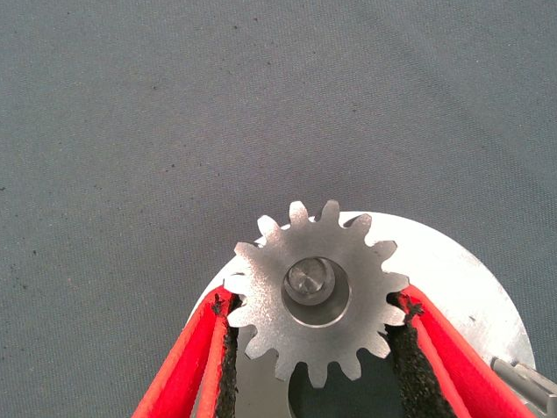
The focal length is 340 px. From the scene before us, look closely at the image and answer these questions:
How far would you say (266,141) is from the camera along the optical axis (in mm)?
133

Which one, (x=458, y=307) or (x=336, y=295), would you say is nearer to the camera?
(x=336, y=295)

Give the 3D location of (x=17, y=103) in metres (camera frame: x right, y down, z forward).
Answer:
(-0.103, -0.042, 0.132)

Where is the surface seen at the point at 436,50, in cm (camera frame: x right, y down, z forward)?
(6.4, -6.4, 13.3)

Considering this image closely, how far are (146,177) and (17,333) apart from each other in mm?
79

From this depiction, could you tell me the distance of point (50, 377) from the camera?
0.134m

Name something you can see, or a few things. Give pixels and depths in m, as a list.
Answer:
- larger gear [317,295]: 0.081 m
- round steel plate [476,288]: 0.128 m

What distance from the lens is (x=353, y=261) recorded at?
2.96 inches

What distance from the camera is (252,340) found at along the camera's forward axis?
0.073 m

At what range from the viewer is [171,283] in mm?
134

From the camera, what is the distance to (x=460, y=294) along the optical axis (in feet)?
0.418

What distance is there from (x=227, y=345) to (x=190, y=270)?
6.6 cm

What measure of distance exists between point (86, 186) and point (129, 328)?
5.9 cm

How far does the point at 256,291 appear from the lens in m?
0.075

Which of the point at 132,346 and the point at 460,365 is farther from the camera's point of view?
the point at 132,346

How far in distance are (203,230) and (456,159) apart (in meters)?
0.106

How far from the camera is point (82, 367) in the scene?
134mm
